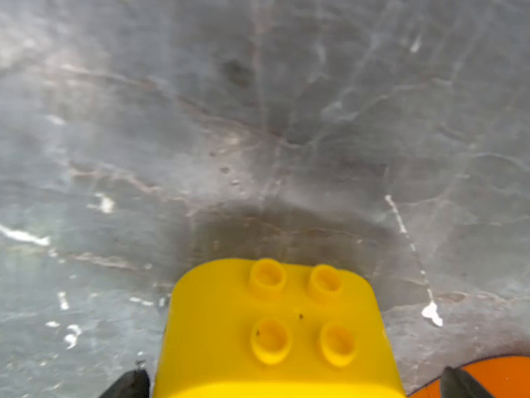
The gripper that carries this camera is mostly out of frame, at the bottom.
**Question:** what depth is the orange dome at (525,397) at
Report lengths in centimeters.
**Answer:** 13.9 cm.

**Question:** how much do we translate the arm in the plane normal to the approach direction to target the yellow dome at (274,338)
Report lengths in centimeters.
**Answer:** Left by 0.6 cm / up by 2.5 cm.

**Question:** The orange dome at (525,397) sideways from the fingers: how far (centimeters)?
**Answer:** Right by 8.8 cm.

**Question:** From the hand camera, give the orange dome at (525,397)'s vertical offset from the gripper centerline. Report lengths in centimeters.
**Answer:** Down by 4.3 cm.

